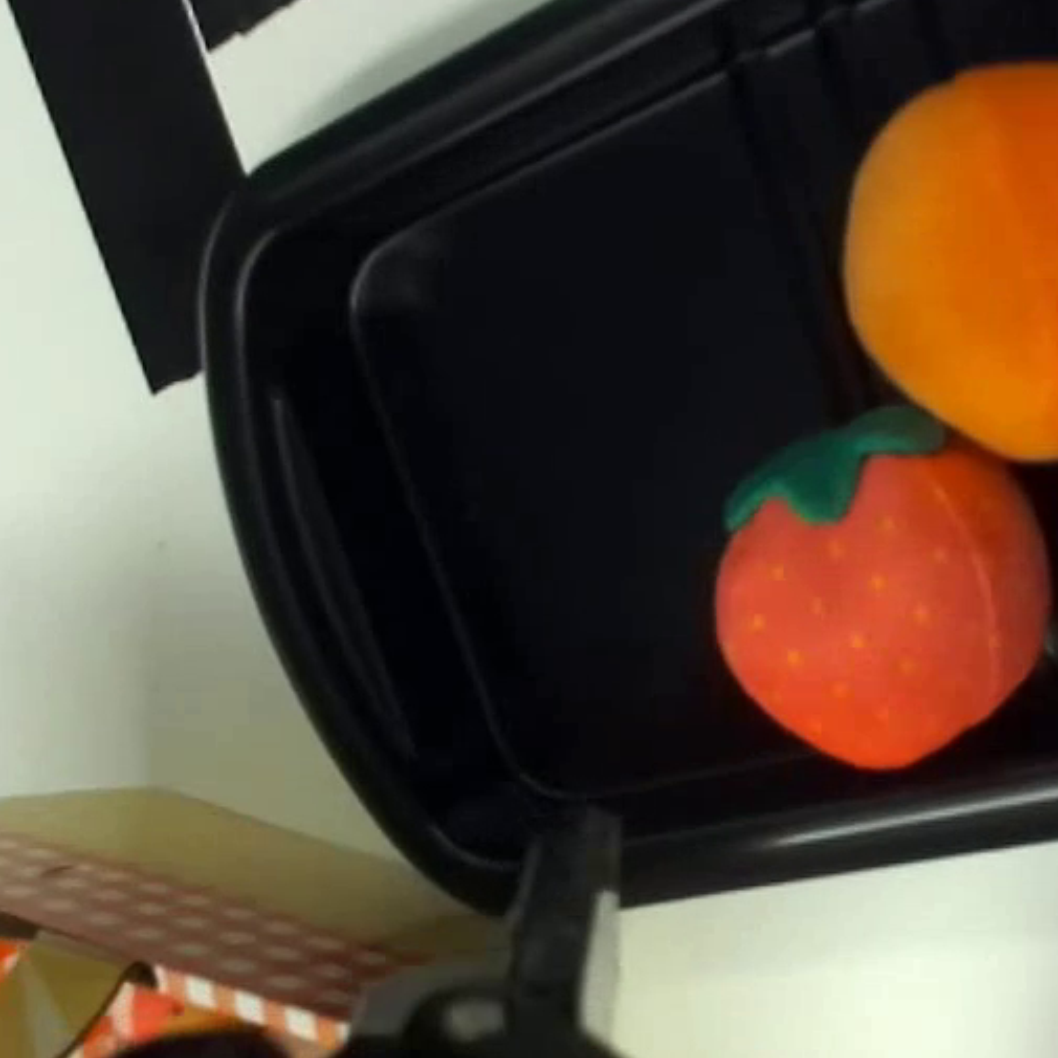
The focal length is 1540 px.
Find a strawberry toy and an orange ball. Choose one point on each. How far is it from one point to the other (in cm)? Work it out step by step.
Strawberry toy: pixel (883, 566), depth: about 21.7 cm
Orange ball: pixel (1042, 248), depth: about 19.8 cm
Offset in the image plane: about 4.4 cm
Depth offset = 21.7 - 19.8 = 1.9 cm
Distance = sqrt(offset in the image plane^2 + depth offset^2) = sqrt(4.4^2 + 1.9^2) = 4.8 cm
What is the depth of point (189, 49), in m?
0.32
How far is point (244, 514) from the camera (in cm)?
30.4
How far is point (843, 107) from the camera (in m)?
0.25
